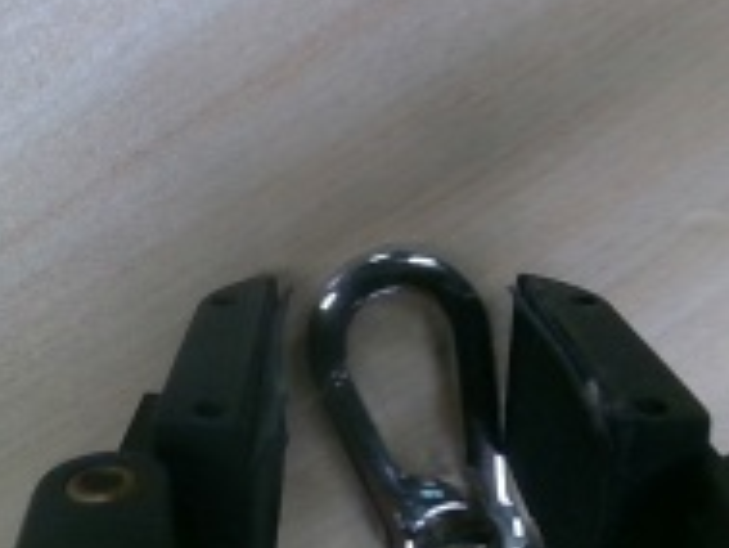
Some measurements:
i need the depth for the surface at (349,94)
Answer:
That's 10.4 centimeters.
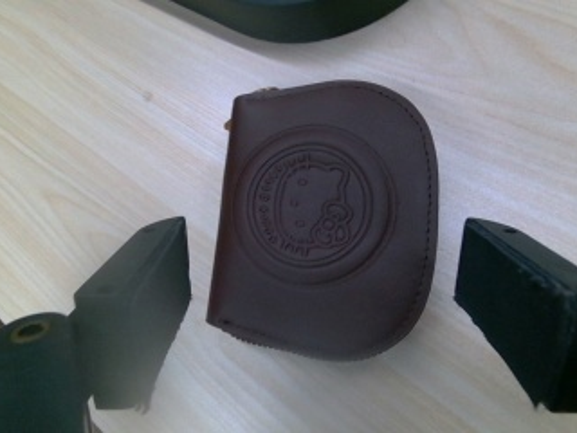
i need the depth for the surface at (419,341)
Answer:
That's 15.8 centimeters.
